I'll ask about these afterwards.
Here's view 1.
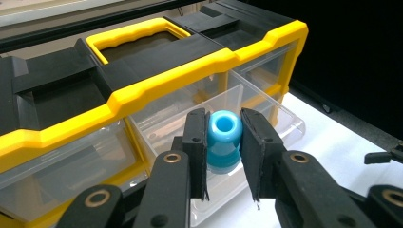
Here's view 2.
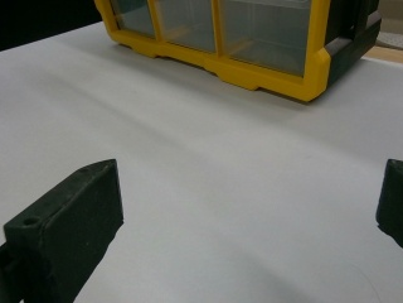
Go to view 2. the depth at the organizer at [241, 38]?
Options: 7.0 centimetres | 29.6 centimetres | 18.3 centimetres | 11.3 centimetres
29.6 centimetres
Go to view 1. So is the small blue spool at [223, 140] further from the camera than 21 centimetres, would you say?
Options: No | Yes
No
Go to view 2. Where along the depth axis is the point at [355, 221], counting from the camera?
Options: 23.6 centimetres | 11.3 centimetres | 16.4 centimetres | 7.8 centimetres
16.4 centimetres
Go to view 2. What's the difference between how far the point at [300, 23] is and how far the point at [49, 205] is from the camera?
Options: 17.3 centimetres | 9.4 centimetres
17.3 centimetres
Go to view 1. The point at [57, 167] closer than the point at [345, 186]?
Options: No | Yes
Yes
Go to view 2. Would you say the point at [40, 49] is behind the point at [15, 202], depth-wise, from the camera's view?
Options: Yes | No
Yes
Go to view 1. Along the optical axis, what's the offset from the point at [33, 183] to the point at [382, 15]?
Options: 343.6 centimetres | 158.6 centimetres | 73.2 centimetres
73.2 centimetres
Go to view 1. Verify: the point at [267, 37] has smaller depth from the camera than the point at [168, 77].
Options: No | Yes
No
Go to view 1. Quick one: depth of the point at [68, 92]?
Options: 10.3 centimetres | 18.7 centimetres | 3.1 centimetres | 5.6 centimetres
18.7 centimetres
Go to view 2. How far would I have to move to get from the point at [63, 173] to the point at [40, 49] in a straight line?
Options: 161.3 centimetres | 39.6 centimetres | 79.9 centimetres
39.6 centimetres
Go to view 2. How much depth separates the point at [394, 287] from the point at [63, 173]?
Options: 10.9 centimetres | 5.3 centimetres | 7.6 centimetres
10.9 centimetres
